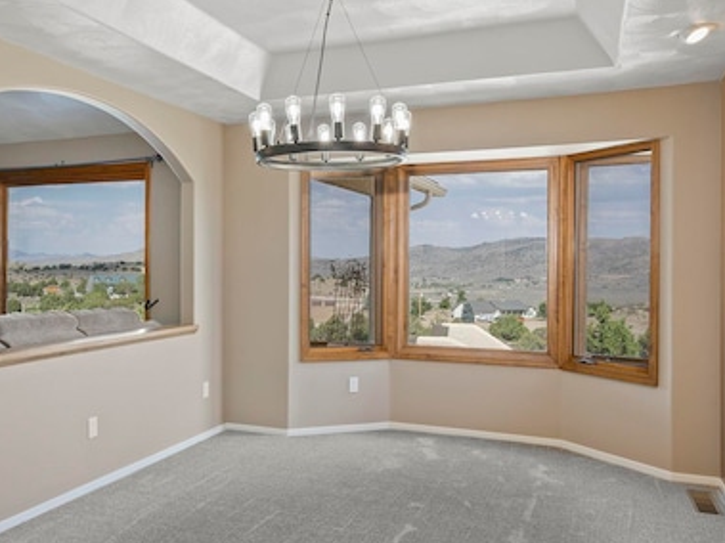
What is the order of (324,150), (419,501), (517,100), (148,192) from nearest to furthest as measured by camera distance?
(324,150)
(419,501)
(517,100)
(148,192)

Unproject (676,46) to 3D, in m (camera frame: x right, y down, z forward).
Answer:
(1.65, -1.19, 3.71)

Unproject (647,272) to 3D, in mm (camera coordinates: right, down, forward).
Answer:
(1929, 4, 4774)

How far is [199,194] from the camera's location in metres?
5.24

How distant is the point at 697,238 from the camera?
444 cm

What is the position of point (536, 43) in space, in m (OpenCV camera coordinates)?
(1.05, -1.40, 4.21)

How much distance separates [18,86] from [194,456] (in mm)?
2743

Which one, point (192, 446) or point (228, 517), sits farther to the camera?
point (192, 446)

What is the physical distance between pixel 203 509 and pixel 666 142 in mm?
3672

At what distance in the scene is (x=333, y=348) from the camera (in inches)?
221

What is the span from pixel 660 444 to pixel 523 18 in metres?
2.83

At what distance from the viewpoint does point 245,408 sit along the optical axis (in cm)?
554

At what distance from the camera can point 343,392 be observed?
18.2ft

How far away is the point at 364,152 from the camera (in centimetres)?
319

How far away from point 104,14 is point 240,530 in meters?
2.67

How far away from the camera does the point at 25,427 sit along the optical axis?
142 inches

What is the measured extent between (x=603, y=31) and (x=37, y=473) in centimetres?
394

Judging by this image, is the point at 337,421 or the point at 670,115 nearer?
the point at 670,115

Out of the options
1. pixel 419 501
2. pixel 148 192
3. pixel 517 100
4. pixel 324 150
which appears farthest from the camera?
pixel 148 192

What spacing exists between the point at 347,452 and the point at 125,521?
70.8 inches

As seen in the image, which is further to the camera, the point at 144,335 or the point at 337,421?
the point at 337,421

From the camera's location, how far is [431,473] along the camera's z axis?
4.50 meters

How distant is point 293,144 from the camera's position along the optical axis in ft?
10.5
